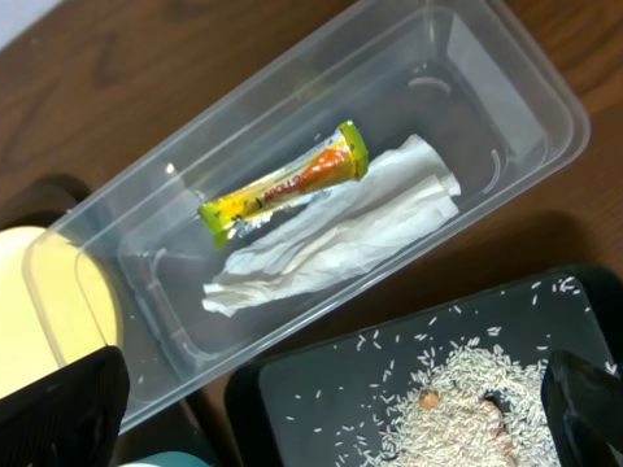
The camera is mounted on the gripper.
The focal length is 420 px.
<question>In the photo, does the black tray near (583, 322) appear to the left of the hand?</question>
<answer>No.</answer>
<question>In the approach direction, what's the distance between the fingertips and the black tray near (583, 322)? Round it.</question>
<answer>0.16 metres.</answer>
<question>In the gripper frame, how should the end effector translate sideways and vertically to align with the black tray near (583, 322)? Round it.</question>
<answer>Right: 0.17 metres / down: 0.10 metres.</answer>
